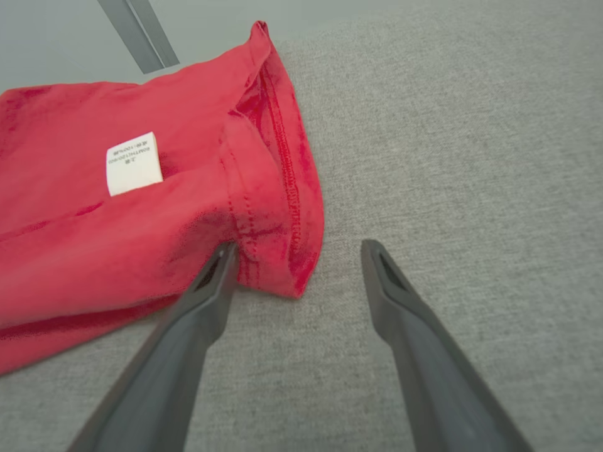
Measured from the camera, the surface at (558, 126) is 5.7 inches away.
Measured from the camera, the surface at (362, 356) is 4.0 inches away.
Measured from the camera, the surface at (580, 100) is 6.0 inches away.
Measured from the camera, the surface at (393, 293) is 3.3 inches away.
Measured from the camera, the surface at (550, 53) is 7.1 inches away.
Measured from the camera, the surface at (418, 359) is 2.7 inches away.
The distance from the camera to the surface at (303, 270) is 4.6 inches.
